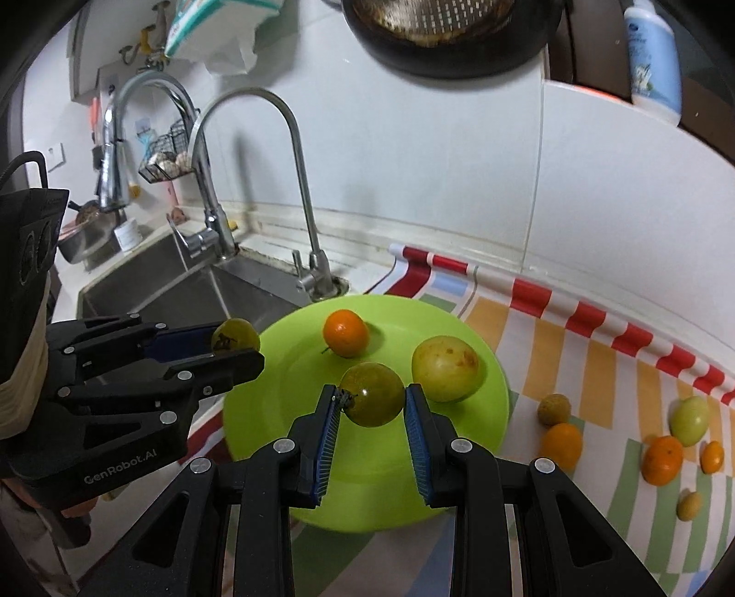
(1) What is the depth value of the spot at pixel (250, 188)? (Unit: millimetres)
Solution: approx. 490 millimetres
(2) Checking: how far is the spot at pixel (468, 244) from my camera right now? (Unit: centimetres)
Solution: approx. 30.5 centimetres
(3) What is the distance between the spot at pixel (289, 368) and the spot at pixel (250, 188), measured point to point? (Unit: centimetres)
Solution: approx. 42.9 centimetres
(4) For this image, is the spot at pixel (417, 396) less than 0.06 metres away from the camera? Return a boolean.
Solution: false
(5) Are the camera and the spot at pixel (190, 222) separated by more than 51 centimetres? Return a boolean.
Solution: true
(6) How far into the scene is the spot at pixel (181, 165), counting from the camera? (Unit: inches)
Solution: approx. 18.5 inches
